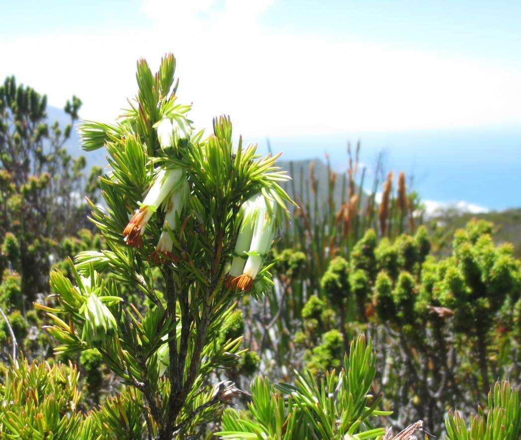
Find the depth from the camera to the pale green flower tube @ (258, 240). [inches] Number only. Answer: 6.4
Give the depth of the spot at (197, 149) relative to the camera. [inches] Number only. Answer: 6.6
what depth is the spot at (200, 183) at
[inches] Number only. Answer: 6.6
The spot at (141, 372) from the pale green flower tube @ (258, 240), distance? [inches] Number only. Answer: 2.2
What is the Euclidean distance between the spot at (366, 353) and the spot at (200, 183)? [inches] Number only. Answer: 2.7
